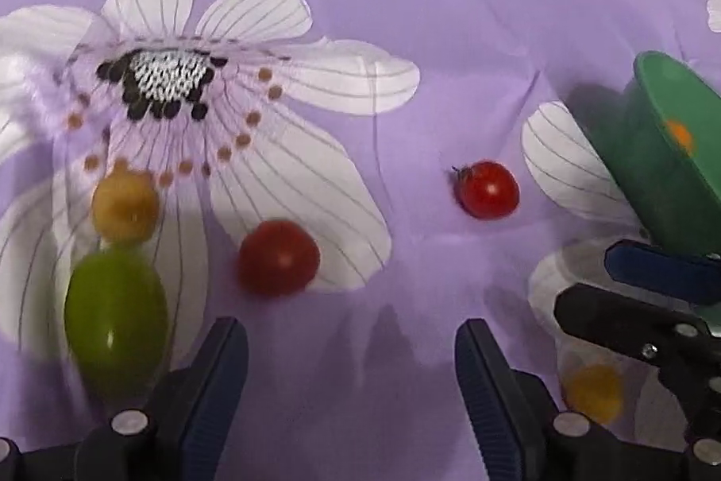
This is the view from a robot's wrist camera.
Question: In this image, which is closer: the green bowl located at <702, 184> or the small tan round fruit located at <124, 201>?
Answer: The small tan round fruit.

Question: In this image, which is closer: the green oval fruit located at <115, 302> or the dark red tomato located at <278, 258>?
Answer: The green oval fruit.

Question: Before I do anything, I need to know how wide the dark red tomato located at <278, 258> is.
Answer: 2.8 cm.

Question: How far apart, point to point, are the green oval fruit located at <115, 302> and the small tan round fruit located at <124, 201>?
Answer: 4.2 cm.

